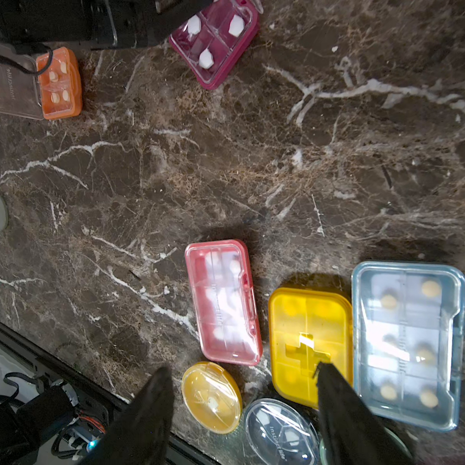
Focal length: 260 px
Q: How far ahead of the fingertips is the orange box at 59,80, measured along the gripper's pointing direction, in centimeters? Reply in plain English.
A: Around 29.7 centimetres forward.
Q: Would you say the orange box at 59,80 is left or right of the gripper? Reply in plain English.
A: Left, no doubt.
Q: What vertical jog, in the end effector's frame, puts the fingertips in line with the orange box at 59,80, in centimeters? Reply in plain English.
A: Estimate: 10.0 centimetres up.
